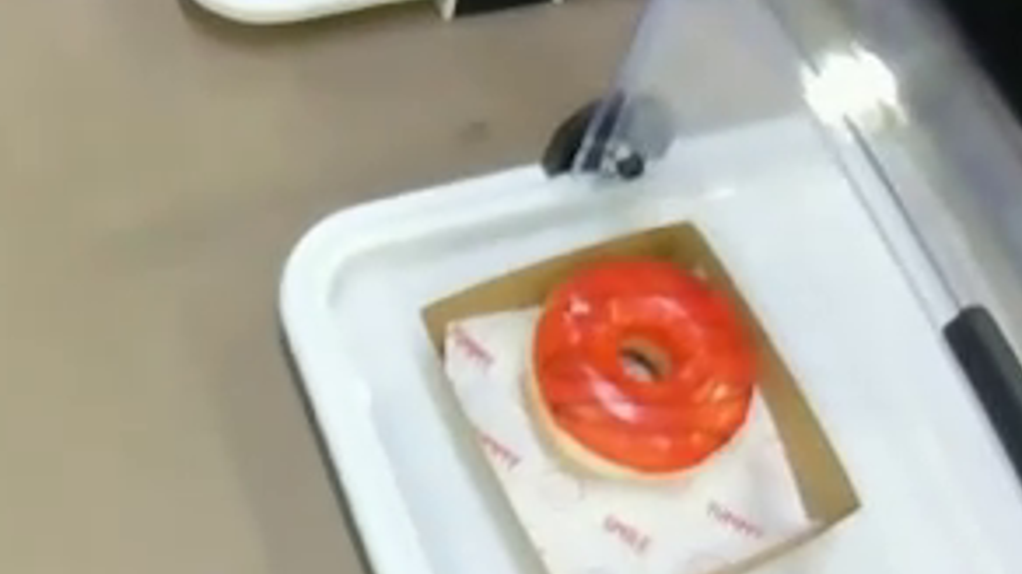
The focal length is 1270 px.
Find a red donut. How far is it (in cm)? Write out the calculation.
Pixel: (645, 358)
Edges: (533, 367), (754, 367)
Size in the image = 754 − 533 = 221 px
True size ≈ 8.8 cm
Depth = focal length × true size / size in the image = 1270 × 8.8 / 221 = 50.6 cm
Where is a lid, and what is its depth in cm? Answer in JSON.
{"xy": [768, 26], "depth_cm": 37.8}
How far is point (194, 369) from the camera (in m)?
0.51
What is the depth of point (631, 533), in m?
0.48
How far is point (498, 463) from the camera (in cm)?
48.9
